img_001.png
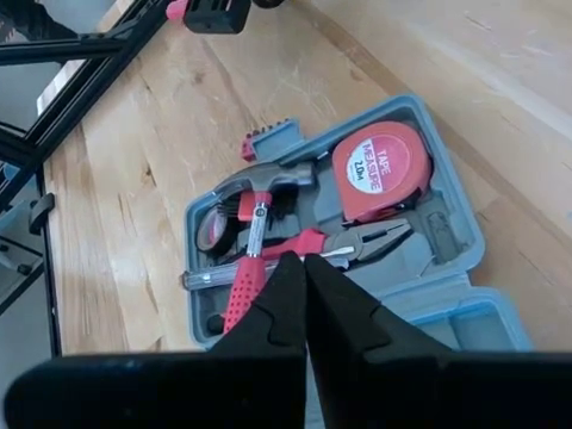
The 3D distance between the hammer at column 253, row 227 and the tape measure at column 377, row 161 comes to 9.3 centimetres.
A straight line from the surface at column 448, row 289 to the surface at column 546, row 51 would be 15.9 centimetres long.
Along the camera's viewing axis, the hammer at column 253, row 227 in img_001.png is 26.6 centimetres out.
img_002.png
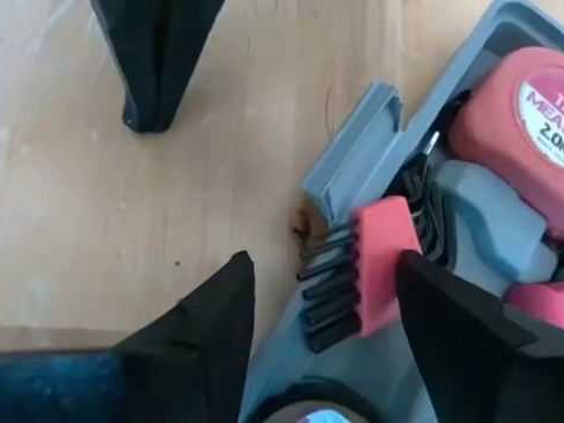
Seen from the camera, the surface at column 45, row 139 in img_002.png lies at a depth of 11.7 centimetres.
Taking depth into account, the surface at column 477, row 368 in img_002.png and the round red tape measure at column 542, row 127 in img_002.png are 9.0 centimetres apart.
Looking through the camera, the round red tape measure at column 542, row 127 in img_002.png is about 11.8 centimetres away.
